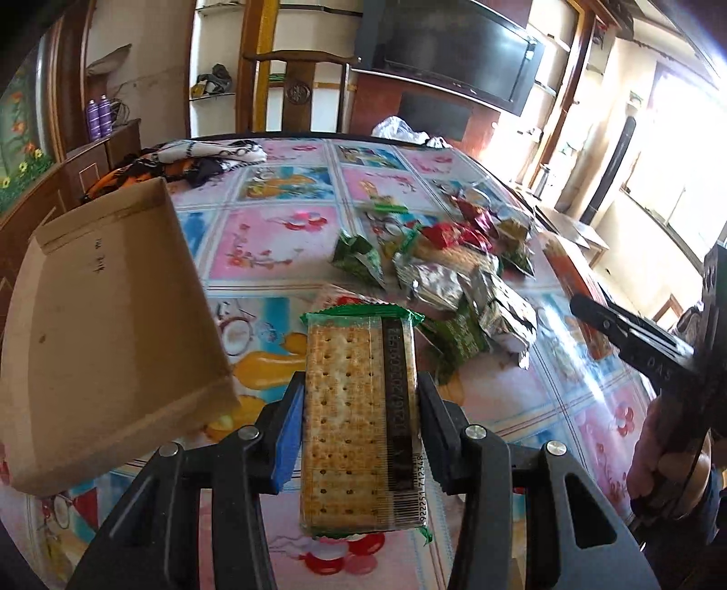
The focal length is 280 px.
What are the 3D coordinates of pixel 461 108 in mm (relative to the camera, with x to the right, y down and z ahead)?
(655, -1304, 1420)

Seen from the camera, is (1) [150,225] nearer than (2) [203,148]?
Yes

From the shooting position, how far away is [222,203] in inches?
11.86

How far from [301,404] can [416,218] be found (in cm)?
29.8

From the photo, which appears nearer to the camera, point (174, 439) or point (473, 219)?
point (174, 439)

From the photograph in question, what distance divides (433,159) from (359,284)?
0.453 meters

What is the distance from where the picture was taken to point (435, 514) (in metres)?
0.125

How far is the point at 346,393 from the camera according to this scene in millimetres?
106

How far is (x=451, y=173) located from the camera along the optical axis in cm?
49.3

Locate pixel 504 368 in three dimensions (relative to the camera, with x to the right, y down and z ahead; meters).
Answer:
(0.117, 0.052, 0.206)

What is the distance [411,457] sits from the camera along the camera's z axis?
0.296ft

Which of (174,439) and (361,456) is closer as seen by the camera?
(361,456)

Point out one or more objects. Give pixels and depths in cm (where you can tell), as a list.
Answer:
- bench (282,241): 26.4 cm
- plain brown cardboard box (105,318)
- green-edged clear cracker pack (359,422)

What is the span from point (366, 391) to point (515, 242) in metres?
0.305

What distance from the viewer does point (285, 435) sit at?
77 millimetres

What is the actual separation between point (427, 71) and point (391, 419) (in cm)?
172.3

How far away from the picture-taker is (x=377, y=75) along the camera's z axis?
1.172 m

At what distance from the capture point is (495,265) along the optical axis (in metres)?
0.273
